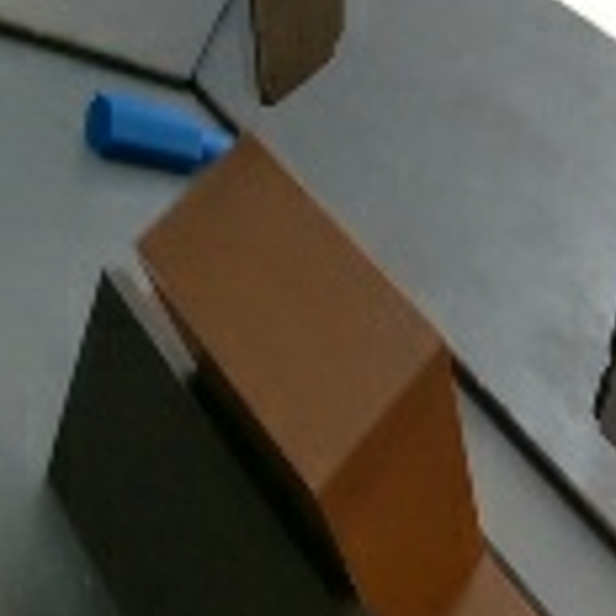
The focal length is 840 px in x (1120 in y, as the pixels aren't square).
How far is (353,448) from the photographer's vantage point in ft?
0.447

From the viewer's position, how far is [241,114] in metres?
0.537

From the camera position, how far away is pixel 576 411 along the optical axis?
15.14 inches

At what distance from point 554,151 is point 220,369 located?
1.169 feet

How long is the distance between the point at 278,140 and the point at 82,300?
0.235 m

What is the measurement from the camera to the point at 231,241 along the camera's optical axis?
162 millimetres

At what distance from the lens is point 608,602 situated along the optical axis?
32.1 cm

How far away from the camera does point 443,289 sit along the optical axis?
43.7 centimetres

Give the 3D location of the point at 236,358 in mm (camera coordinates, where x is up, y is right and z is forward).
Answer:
(-7, -12, 150)

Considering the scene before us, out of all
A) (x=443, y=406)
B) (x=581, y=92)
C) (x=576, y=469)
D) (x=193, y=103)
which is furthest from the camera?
(x=193, y=103)

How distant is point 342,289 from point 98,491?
0.092 m

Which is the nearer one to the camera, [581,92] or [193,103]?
[581,92]

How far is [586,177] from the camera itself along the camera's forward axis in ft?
1.472

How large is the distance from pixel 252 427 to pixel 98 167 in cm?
26.0

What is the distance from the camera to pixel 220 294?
157 millimetres

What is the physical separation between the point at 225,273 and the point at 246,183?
0.017 metres

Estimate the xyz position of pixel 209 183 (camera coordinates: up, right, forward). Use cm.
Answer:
(1.9, -1.9, 17.1)

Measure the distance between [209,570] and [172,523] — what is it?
0.014 m

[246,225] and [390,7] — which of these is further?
[390,7]

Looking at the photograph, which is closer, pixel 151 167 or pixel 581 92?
pixel 151 167

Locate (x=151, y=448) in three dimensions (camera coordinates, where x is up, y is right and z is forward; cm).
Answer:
(-2.5, -3.6, 19.6)

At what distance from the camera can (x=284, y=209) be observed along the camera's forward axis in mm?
162

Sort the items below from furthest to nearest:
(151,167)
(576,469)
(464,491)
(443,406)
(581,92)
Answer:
(581,92) → (151,167) → (576,469) → (464,491) → (443,406)
